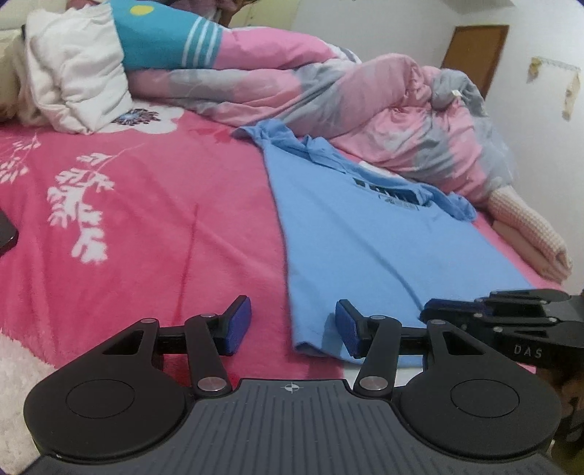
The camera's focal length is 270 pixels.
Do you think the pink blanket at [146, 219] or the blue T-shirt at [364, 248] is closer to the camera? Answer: pink blanket
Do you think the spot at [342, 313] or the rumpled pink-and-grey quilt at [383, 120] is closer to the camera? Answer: spot at [342, 313]
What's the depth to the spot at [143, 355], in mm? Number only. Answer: 68
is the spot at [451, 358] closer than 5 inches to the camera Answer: Yes.
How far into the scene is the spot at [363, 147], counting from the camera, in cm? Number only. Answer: 60.8
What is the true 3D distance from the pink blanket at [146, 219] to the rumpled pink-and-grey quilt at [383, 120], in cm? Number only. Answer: 63.0
